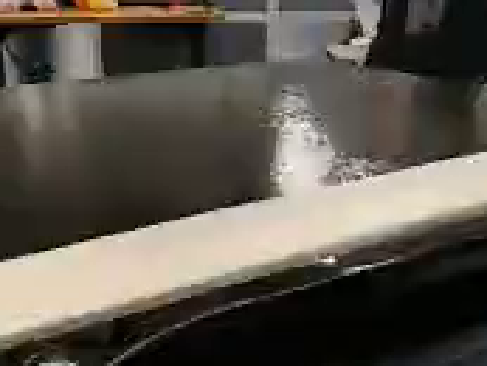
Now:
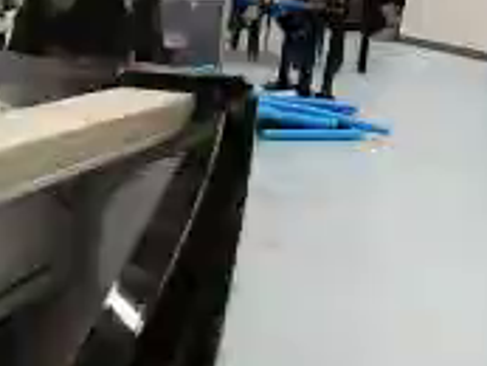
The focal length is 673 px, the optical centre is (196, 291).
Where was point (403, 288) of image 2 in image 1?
out of view
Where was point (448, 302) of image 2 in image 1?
out of view
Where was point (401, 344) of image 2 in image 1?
out of view
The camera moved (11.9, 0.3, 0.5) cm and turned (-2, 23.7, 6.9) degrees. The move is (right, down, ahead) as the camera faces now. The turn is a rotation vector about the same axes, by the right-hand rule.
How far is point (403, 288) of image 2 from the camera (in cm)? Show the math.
Match in image 1: out of view, so can't triangulate
Estimated depth ≈ 209.6 cm
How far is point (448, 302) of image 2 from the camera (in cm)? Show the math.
Match in image 1: out of view, so can't triangulate
Estimated depth ≈ 203.9 cm
